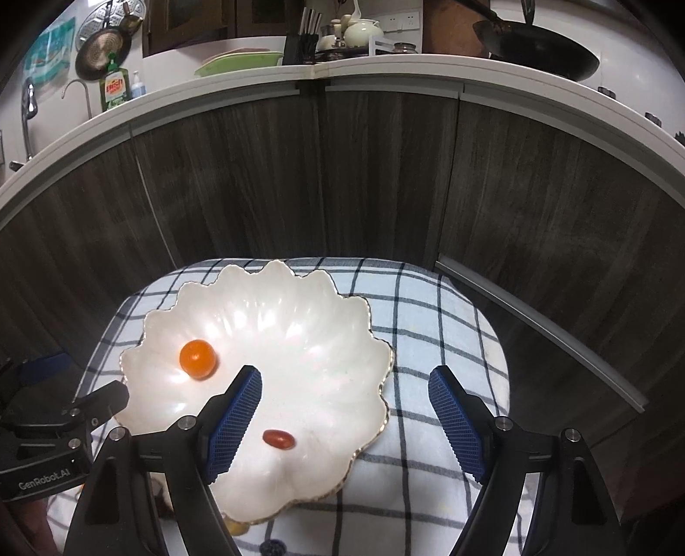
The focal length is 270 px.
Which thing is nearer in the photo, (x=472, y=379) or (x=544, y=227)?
(x=472, y=379)

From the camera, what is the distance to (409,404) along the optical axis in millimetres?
244

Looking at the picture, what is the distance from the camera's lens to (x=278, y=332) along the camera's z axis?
1.025 ft

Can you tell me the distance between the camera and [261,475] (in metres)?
0.18

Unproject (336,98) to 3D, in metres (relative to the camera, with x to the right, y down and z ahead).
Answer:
(-0.016, -0.421, 0.524)

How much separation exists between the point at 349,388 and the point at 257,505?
0.473 feet

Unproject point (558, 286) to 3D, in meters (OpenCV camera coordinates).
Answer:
(0.357, 0.007, 0.337)

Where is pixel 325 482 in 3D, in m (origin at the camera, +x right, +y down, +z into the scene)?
(-0.012, 0.145, 0.150)

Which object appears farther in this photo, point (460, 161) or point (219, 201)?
point (219, 201)

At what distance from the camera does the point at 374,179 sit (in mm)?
569

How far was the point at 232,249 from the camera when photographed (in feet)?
2.10

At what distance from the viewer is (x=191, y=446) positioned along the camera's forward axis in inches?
2.31

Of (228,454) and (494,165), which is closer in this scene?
(228,454)

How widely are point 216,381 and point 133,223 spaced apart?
0.41 metres

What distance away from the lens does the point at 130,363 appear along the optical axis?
8.43 inches

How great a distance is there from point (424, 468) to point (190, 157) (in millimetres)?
639

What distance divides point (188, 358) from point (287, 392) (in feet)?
0.39

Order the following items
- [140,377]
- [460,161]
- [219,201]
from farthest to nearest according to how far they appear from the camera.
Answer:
[219,201], [460,161], [140,377]

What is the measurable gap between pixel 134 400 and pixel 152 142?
464mm

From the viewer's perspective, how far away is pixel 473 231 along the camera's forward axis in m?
0.44

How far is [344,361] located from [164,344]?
218 millimetres

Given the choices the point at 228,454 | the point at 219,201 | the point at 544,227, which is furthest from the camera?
the point at 219,201

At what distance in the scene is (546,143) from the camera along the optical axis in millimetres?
260
